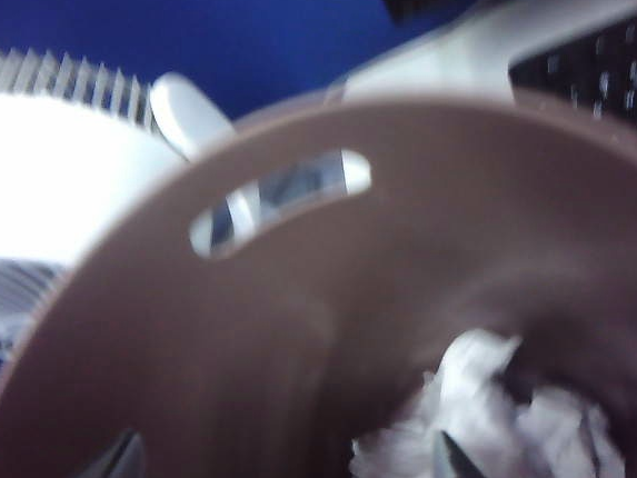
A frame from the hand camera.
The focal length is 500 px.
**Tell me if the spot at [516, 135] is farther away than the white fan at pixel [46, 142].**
no

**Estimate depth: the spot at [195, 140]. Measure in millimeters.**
Looks like 307 millimeters.

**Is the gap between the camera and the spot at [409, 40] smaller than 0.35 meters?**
no

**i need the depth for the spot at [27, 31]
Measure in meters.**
It's 0.440 meters away.

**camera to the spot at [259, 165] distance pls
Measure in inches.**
It's about 5.2 inches away.

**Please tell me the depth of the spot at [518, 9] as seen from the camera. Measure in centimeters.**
I'd estimate 42.1 centimeters.

